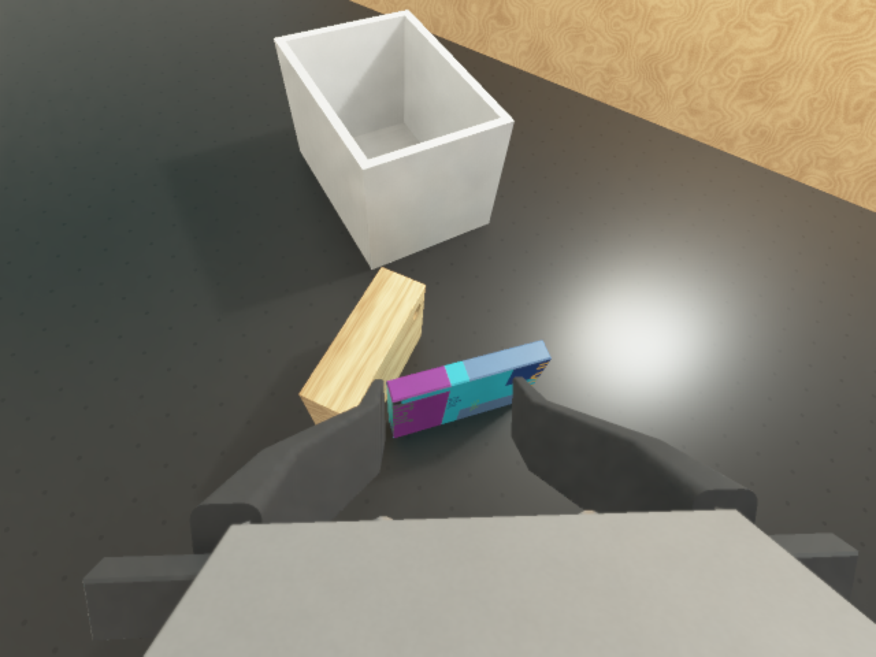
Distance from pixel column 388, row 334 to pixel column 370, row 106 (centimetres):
23
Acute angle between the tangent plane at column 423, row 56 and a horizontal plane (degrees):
90
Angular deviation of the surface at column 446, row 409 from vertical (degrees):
0
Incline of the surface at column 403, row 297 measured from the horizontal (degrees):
0
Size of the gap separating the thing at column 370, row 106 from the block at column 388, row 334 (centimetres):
4
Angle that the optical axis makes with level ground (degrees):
60
